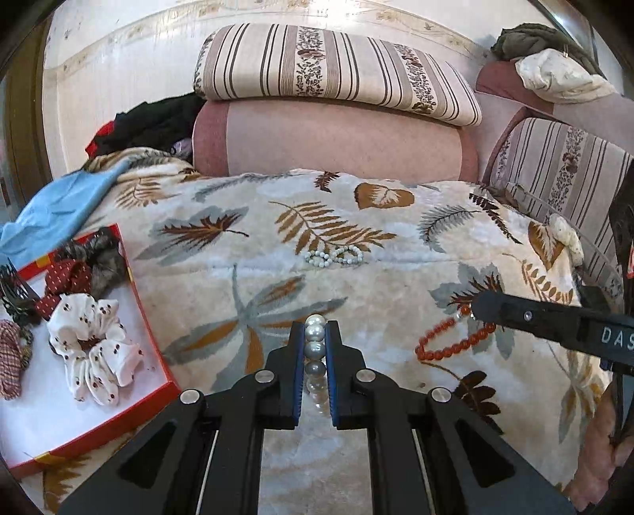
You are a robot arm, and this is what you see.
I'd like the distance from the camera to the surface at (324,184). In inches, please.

18.2 inches

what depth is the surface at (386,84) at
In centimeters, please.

42.2 centimeters

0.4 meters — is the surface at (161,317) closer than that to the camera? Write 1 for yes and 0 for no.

1

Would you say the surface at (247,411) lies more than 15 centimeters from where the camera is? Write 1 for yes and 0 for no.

0

